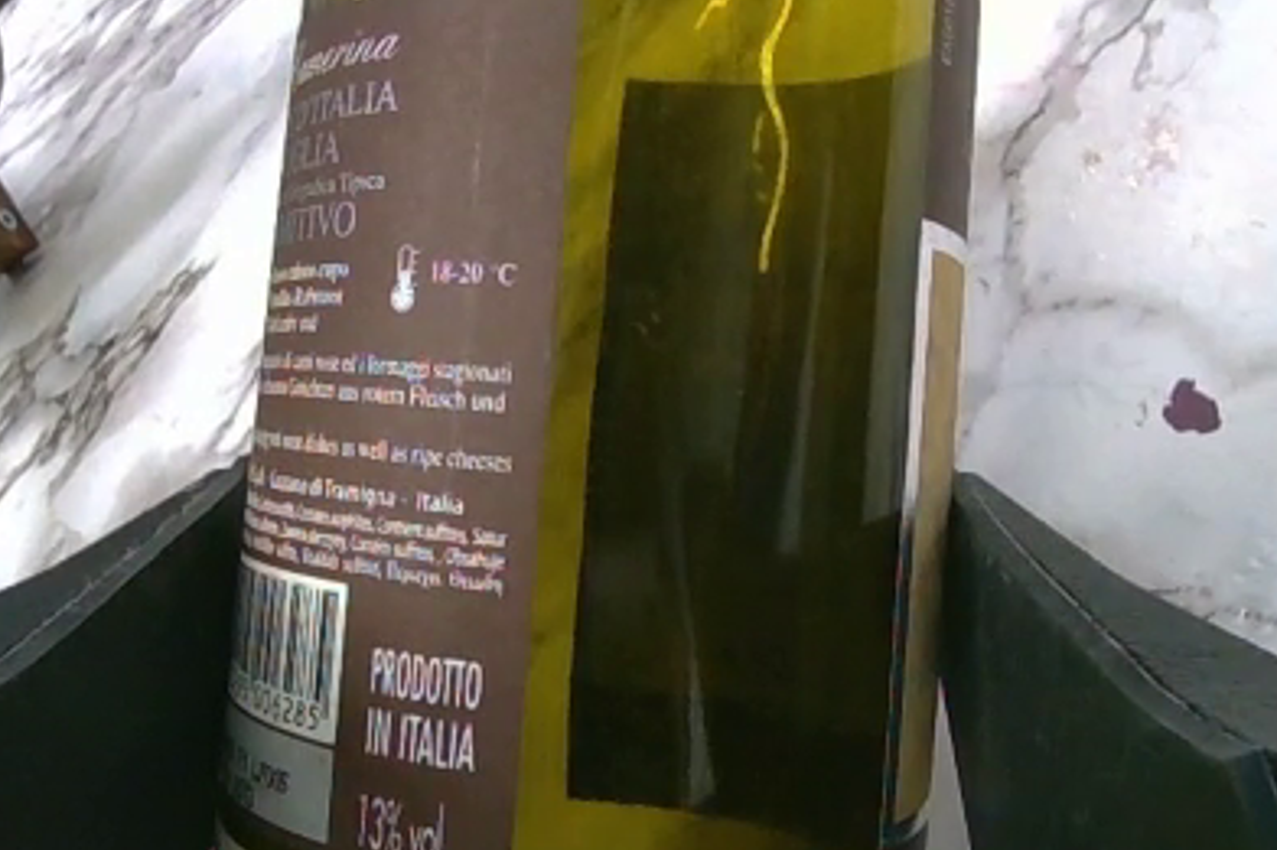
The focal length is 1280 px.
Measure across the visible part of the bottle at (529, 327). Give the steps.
Actual span ~ 6.7 cm
Opposite edges: (267, 307), (956, 360)
Span in the image = sqrt((956 - 267)**2 + (360 - 307)**2) = 691 px
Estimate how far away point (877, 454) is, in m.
0.115
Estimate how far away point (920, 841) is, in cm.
12.2
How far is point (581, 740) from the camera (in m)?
0.103
